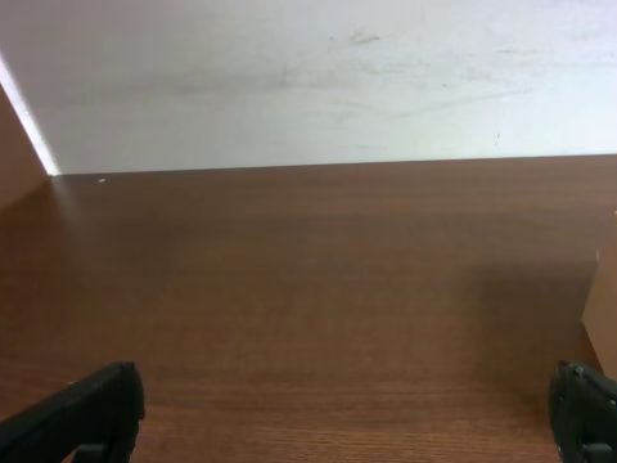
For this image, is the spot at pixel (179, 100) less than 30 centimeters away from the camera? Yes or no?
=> No.
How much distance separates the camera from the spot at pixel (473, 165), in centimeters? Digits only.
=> 57.3
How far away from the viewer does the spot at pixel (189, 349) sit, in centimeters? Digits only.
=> 34.8
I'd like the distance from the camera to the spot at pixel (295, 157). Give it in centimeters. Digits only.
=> 64.1
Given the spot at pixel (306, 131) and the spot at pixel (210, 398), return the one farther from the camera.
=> spot at pixel (306, 131)
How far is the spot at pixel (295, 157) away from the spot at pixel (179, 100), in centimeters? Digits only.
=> 18.5
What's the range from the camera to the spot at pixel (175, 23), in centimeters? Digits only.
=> 56.9
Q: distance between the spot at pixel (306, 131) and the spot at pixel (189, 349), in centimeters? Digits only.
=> 37.3
